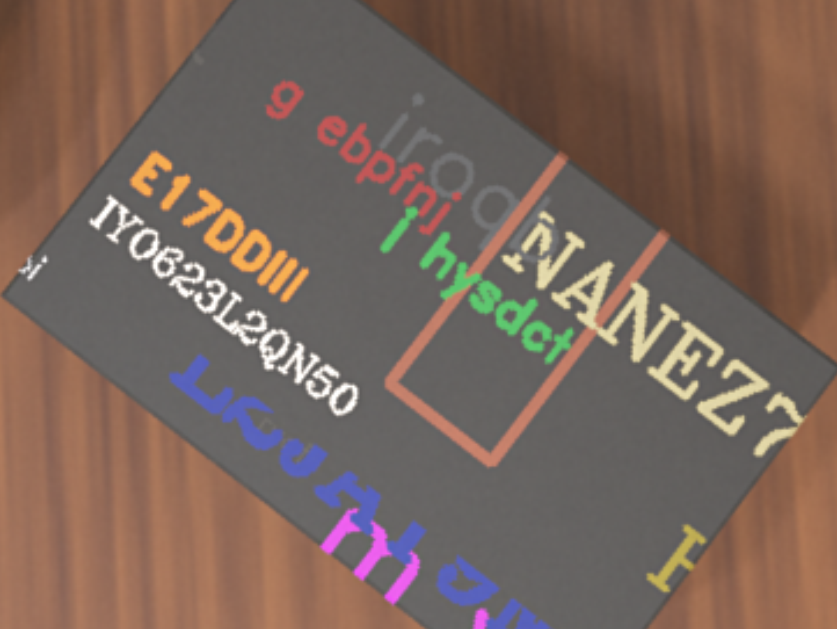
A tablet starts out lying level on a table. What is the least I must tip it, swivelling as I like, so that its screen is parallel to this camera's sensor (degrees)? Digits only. 2
